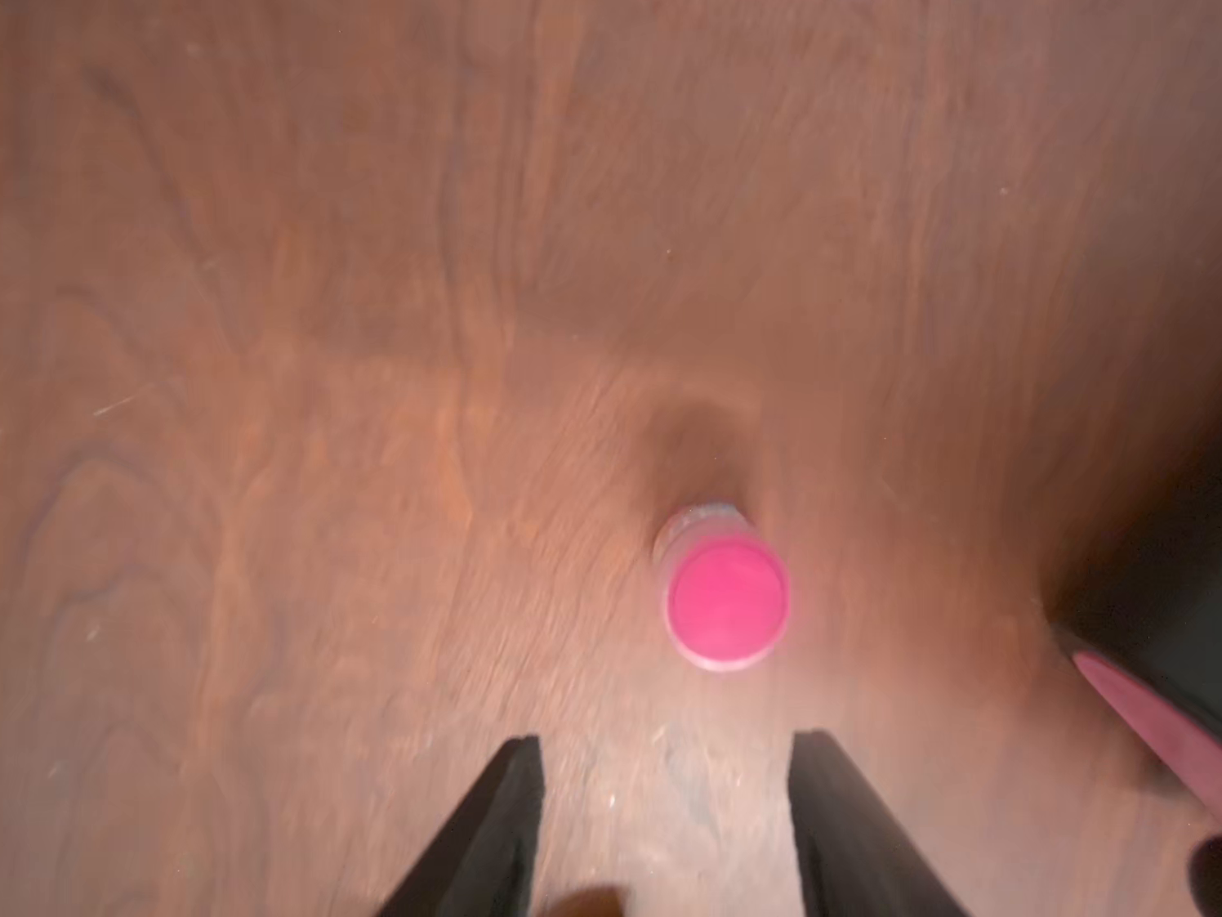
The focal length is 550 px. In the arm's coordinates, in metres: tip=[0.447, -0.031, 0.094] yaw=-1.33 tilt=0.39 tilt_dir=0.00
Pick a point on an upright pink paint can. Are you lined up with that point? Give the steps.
Upright pink paint can: at (724, 602)
Spot straight below the gripper: (649, 586)
Gap right in the picture ≈ 0.017 m
Gap up in the picture ≈ 0.007 m, ignoring height (the point only appears below the landing spot because of the viewpoint)
Picture right, in the arm's axes = (cos(yaw), sin(yaw)) = (cos(-1.33), sin(-1.33)) = (0.238, -0.971)
Picture up, in the arm's axes = (-sin(yaw), cos(yaw)) = (0.971, 0.238)
Move = gap right · picture right + gap up · picture up = 0.017 · (0.238, -0.971) + 0.007 · (0.971, 0.238) = (0.011, -0.015) m
New position = tip + move = (0.447, -0.031) + (0.011, -0.015) = (0.458, -0.046) m
Distance to move = √(0.011² + (-0.015)²) = 0.019 m
Lined up (within 0.02 m)? 0.019 < 0.02, so yes
